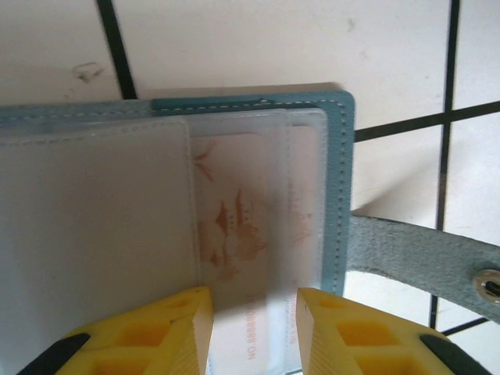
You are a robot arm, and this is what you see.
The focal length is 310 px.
Query: Starting from the current fingertip position, how should the arm move in the gripper frame to reach the pale credit card at (235, 226)? A rough figure will do. Use a full sentence.
Result: To bring the fingertips to the pale credit card at (235, 226), the gripper must move 0.01 m left, 0.02 m up and 0.01 m forward.
Query: Starting from the current fingertip position, how should the arm move in the gripper frame to reach the white tiles at (258, 40)? A rough figure will do. Use a full sentence.
Result: To bring the fingertips to the white tiles at (258, 40), the gripper must move 0.00 m right, 0.07 m up and 0.02 m forward.
Query: Starting from the current fingertip position, how should the arm move in the gripper frame to reach the card holder at (337, 196)? A rough figure will do. Use a full sentence.
Result: To bring the fingertips to the card holder at (337, 196), the gripper must move 0.03 m right, 0.03 m up and 0.02 m forward.
